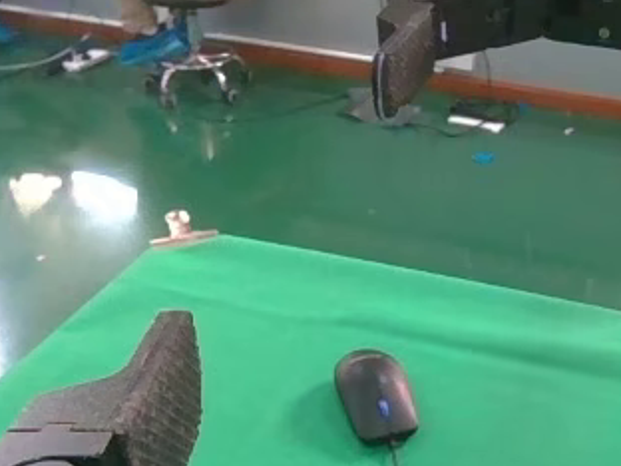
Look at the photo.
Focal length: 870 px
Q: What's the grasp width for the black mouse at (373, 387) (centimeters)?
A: 5.8 cm.
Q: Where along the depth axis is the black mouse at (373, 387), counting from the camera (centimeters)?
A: 72.8 cm.
